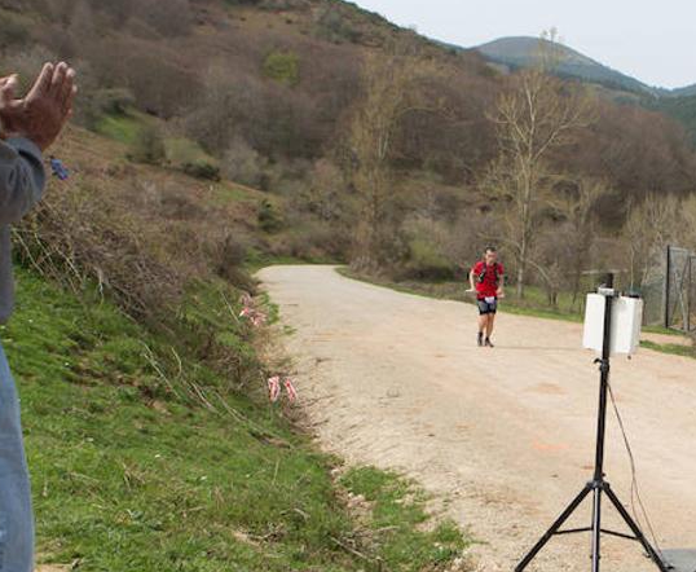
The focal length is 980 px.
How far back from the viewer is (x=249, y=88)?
270ft

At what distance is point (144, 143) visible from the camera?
63969 mm

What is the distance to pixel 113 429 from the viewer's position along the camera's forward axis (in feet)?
31.2

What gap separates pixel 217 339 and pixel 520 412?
5.97 m

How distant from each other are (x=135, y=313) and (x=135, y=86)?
2693 inches

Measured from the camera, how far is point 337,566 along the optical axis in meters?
7.18

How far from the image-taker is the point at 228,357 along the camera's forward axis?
15792 mm

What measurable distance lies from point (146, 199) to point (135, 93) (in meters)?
48.5

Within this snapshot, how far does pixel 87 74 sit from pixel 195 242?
51.3m

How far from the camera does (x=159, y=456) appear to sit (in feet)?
29.5

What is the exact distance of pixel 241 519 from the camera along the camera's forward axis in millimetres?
7541

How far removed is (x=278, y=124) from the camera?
266ft

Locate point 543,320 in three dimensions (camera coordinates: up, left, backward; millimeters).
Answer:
(-933, -5333, -26124)

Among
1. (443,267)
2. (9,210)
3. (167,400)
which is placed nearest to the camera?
(9,210)

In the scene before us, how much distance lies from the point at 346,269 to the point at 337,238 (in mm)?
10555

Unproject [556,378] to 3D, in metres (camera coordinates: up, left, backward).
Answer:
(-1.55, -3.50, -16.00)

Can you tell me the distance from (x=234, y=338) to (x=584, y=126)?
28.0 m

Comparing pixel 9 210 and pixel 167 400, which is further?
pixel 167 400

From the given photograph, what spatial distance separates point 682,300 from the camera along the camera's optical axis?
27111 mm

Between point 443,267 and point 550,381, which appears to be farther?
point 443,267

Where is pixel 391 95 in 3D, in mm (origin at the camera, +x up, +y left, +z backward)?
(10135, -2395, -52829)

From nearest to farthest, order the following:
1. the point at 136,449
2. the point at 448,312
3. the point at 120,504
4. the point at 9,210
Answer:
the point at 9,210, the point at 120,504, the point at 136,449, the point at 448,312
